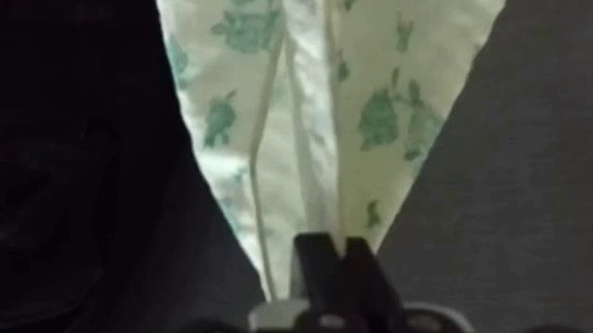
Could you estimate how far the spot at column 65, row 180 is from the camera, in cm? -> 61.2 cm, roughly.
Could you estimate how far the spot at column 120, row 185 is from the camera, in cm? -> 64.8 cm, roughly.
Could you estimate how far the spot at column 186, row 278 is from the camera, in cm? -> 67.9 cm, roughly.
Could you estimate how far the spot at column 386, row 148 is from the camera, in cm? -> 17.6 cm, roughly.
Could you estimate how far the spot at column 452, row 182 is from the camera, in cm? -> 62.7 cm, roughly.
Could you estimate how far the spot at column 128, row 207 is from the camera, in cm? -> 64.9 cm, roughly.
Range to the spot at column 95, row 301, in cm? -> Somewhere near 61.1 cm.
